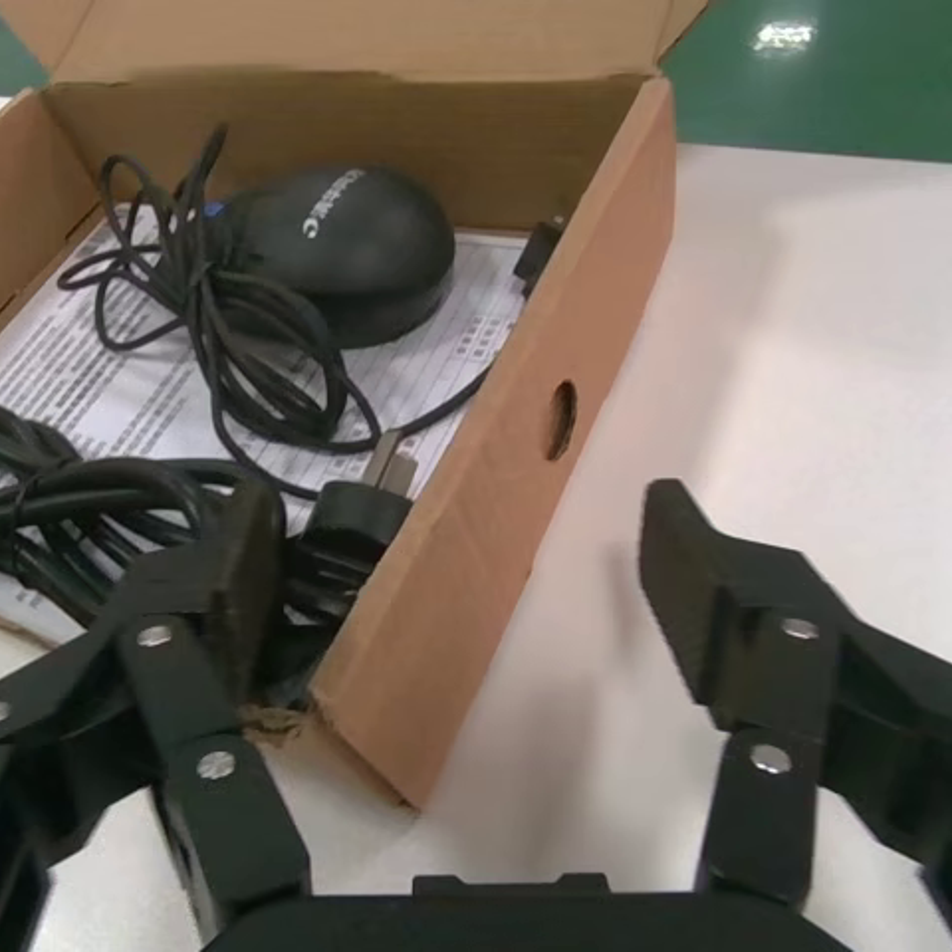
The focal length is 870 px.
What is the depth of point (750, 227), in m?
0.240
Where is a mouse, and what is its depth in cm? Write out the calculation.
Location: (346, 229)
Edges: (312, 169), (388, 339)
Span in the image = √((388 - 312)² + (339 - 169)²) = 186 px
True span ≈ 5.4 cm
Distance from the camera = focal length × true span / span in the image = 870 × 5.4 / 186 = 25.3 cm
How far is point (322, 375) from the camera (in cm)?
24.7
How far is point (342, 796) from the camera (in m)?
0.181
